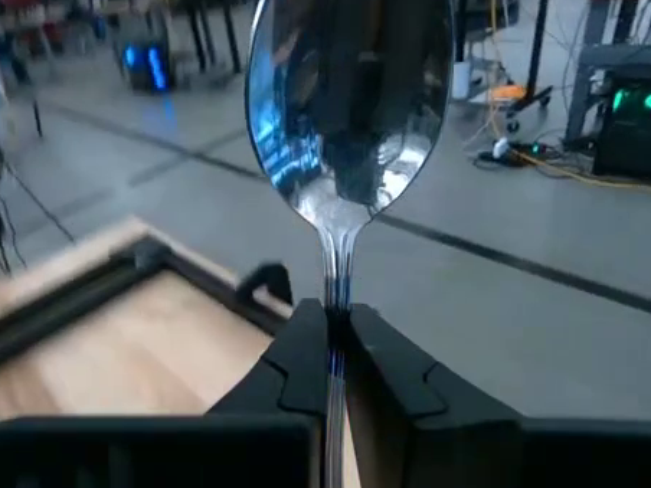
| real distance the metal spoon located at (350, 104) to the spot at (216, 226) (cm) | 243 |
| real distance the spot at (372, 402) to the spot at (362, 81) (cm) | 6 |
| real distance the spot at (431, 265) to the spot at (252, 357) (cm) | 164 |
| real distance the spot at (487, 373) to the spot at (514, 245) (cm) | 76 |
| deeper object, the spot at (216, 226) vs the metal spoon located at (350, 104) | spot at (216, 226) |
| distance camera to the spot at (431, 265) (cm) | 202 |
